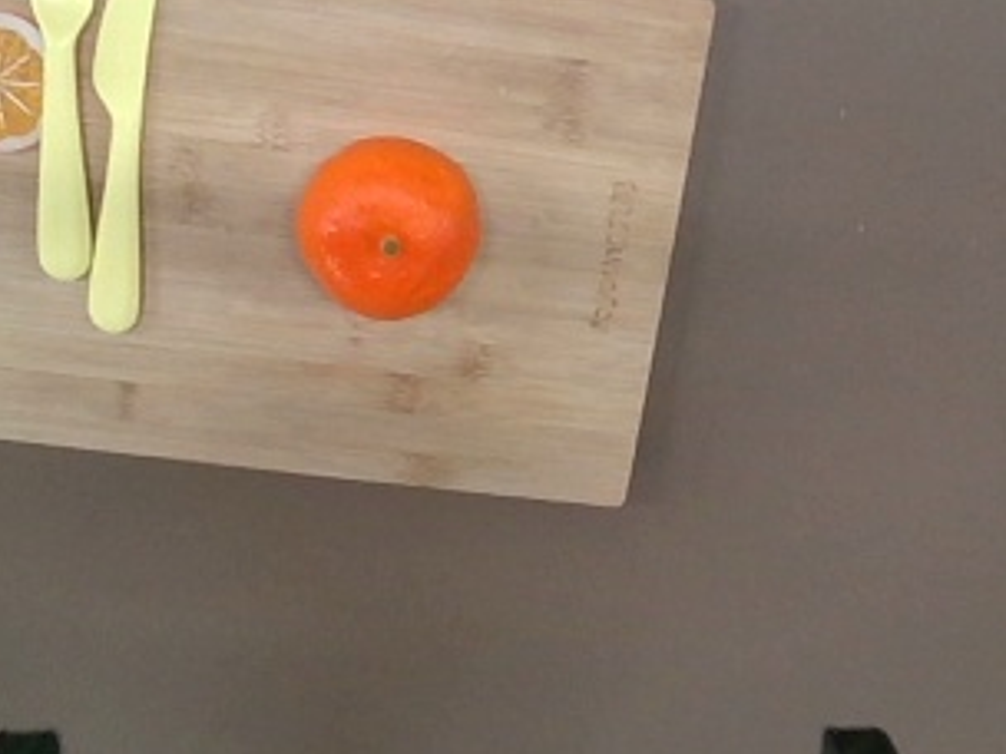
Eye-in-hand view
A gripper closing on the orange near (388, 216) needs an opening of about 7.1 cm.
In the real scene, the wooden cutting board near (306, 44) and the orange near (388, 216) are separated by 9.0 cm, point to point.
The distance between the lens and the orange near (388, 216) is 50.2 cm.
